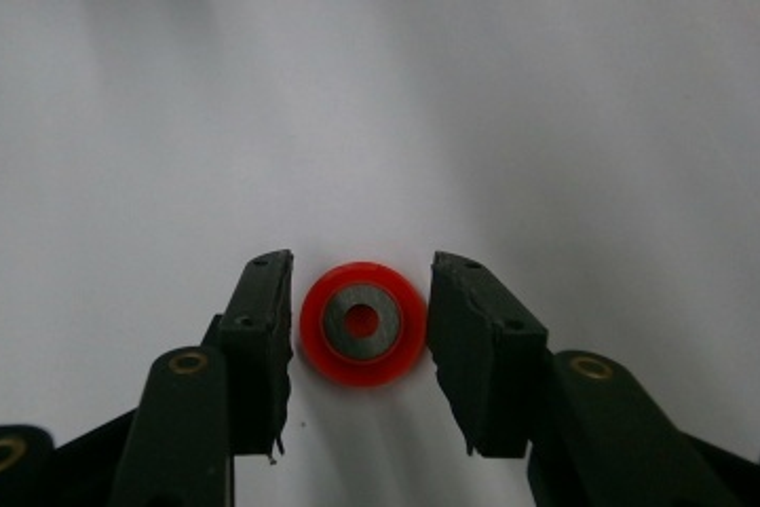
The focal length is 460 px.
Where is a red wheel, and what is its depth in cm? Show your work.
Location: (364, 305)
Edge pixels: (300, 324), (425, 324)
Apparent span = 425 - 300 = 125 px
Real span ≈ 2.9 cm
Depth = focal length * real span / apparent span = 460 * 2.9 / 125 = 10.7 cm
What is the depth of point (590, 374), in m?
0.064
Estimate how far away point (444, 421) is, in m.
0.104
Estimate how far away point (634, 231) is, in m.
0.113
